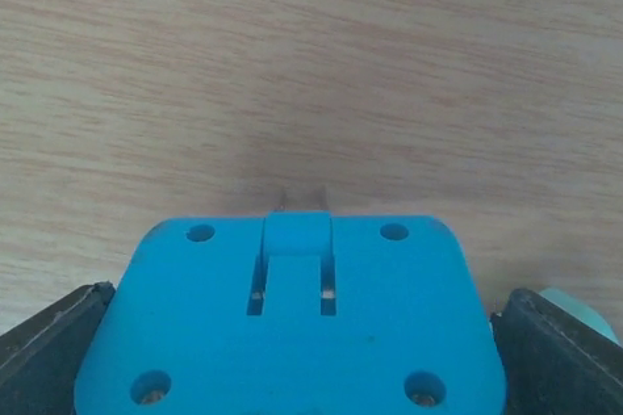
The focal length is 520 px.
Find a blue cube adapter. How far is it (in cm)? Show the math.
Position in the image: (276, 332)
Endpoints: (97, 331), (489, 331)
Size in the image = 489 - 97 = 392 px
Actual size ≈ 6.3 cm
Distance from the camera = focal length · actual size / size in the image = 520 · 6.3 / 392 = 8.4 cm
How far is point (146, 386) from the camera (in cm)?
7.6
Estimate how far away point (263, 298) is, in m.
0.092
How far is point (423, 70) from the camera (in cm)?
13.5
